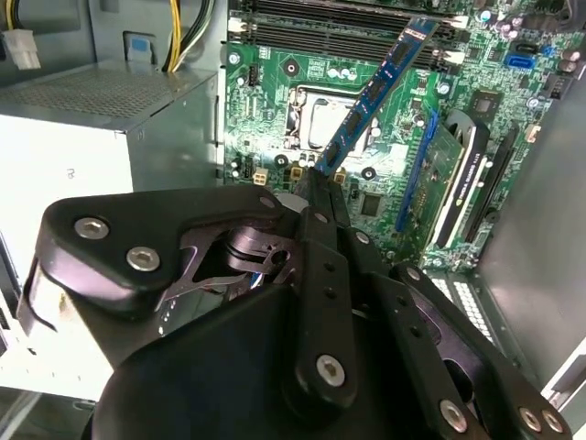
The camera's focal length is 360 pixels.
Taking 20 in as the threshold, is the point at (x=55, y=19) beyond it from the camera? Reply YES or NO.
NO

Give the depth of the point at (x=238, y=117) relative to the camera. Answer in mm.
293 mm

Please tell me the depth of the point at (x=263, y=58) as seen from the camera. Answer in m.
0.267 m

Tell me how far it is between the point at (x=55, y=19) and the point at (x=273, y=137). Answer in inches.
6.5 in

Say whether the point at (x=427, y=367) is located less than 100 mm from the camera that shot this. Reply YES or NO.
YES

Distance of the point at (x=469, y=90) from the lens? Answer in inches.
10.4 in

